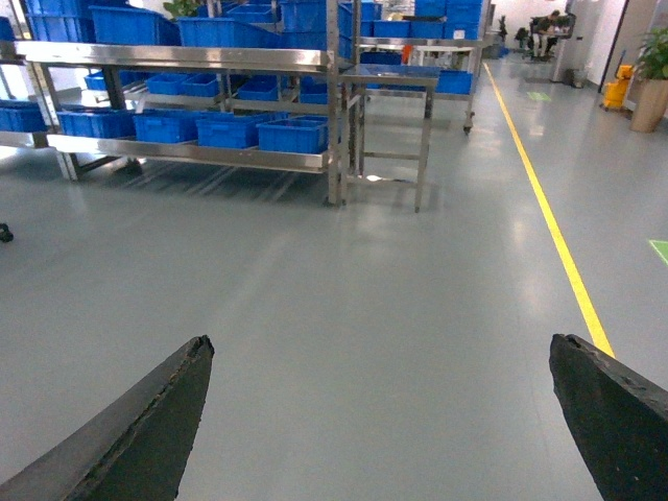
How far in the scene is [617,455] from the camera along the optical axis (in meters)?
0.079

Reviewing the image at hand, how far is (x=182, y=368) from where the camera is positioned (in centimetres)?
8.3

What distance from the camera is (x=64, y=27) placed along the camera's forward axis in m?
2.325

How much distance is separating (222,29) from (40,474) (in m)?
2.541

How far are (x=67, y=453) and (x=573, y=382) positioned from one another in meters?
0.096

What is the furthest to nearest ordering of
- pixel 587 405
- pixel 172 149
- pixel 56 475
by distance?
pixel 172 149 > pixel 587 405 > pixel 56 475

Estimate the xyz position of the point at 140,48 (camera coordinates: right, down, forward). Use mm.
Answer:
(-1083, -1143, 2253)

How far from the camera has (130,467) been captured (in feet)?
0.219

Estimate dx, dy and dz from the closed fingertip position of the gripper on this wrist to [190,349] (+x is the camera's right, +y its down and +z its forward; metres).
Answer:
(-0.042, -0.003, -0.010)

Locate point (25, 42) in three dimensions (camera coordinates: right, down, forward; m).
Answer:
(-1.810, -1.251, 2.406)

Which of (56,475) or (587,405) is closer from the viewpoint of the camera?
(56,475)

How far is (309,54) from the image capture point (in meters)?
2.094

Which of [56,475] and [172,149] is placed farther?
[172,149]

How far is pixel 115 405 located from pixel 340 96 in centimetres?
265.0

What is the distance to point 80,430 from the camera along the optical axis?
67 millimetres

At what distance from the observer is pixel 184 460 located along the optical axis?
0.282 feet

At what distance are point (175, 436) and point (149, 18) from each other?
2.679 metres

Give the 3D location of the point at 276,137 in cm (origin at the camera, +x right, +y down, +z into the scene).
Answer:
(-36.9, -69.8, 238.9)

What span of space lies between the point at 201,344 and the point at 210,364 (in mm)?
11

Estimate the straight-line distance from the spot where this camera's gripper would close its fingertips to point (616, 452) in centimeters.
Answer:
5.1

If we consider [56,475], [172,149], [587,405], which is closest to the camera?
[56,475]

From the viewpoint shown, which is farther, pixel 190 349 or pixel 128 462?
pixel 190 349

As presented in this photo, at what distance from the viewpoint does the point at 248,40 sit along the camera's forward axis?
2.370 meters

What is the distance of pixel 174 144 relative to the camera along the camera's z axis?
256.8 cm

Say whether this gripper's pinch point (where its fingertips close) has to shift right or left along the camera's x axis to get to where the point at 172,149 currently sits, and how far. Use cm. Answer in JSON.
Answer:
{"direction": "left", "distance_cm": 103.8}
